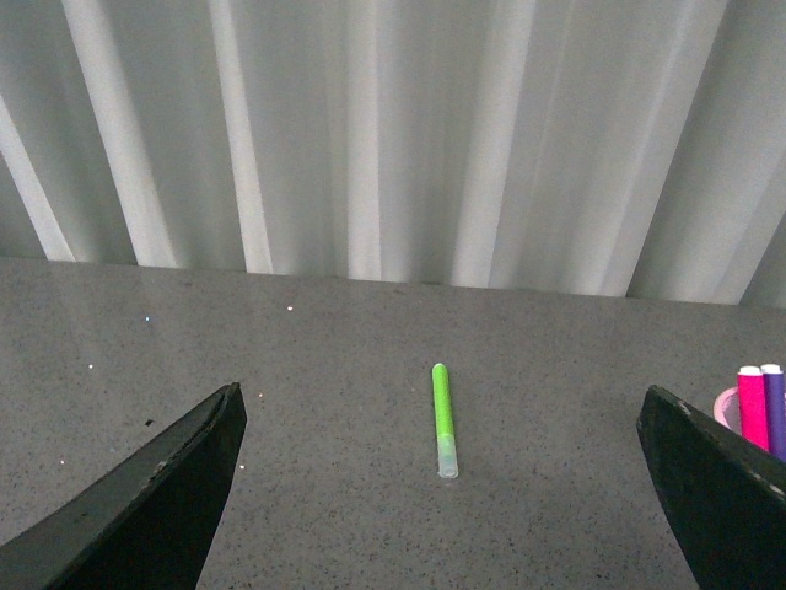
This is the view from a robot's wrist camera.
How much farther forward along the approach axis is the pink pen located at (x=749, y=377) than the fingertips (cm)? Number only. 20.4
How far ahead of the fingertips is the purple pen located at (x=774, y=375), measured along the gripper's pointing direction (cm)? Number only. 19.9
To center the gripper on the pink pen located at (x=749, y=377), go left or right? right
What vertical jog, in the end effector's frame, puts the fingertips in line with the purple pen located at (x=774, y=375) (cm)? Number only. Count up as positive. -15.1
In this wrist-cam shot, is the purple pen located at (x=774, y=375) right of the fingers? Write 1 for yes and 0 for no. 1
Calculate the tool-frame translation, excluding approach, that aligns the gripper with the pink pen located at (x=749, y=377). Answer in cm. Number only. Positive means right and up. 25.5, -15.8
